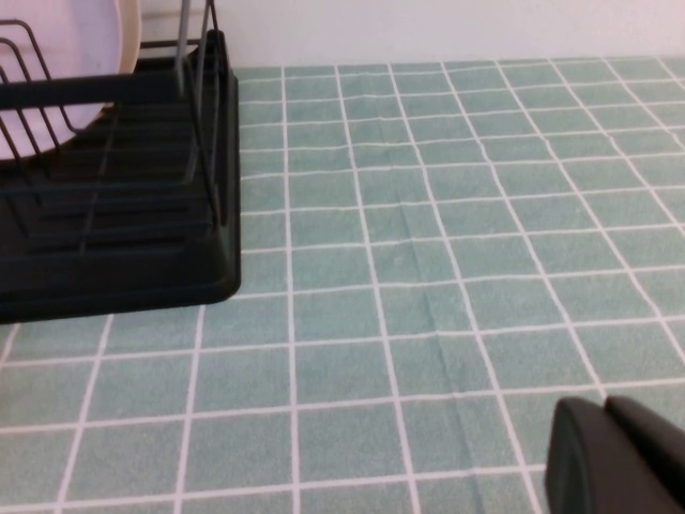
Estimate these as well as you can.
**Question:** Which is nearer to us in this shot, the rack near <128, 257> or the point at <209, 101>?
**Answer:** The rack near <128, 257>.

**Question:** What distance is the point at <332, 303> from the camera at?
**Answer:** 0.371 metres.

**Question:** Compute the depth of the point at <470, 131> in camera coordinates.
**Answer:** 0.510 metres.

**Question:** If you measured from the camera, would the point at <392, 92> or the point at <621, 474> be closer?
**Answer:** The point at <621, 474>.

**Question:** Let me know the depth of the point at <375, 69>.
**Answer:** 0.588 metres.

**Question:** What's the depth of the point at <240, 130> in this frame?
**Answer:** 0.512 metres.

